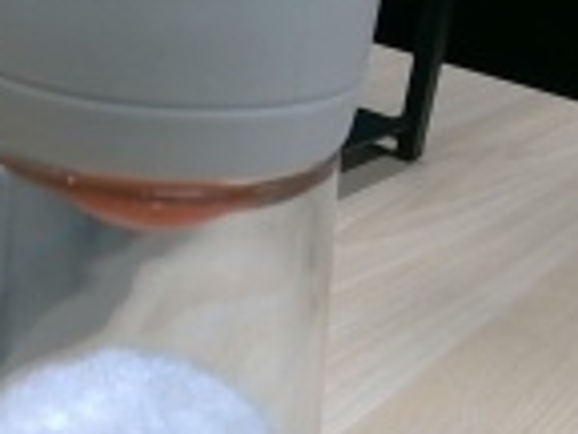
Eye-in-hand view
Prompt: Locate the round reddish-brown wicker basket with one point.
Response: I can't find the round reddish-brown wicker basket in this picture.

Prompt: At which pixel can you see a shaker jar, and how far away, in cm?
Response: (146,271), 9.7cm

